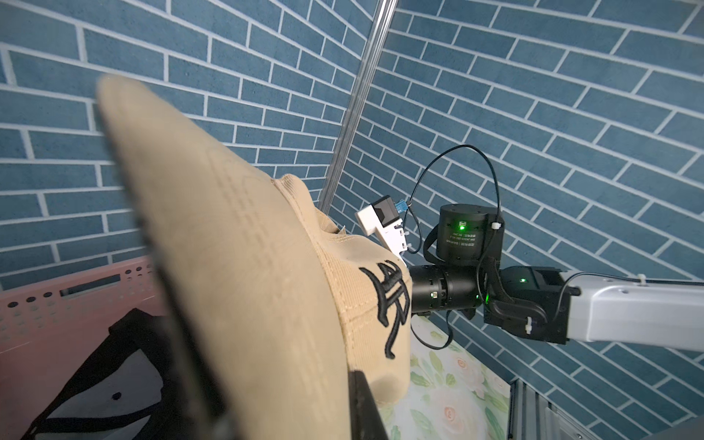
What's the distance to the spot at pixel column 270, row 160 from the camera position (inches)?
~24 in
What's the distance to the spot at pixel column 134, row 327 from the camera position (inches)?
~13 in
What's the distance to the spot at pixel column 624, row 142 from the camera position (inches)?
~18 in
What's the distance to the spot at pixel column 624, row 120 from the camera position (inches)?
~17 in
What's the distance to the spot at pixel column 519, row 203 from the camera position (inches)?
~22 in
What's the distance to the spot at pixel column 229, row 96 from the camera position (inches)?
~18 in
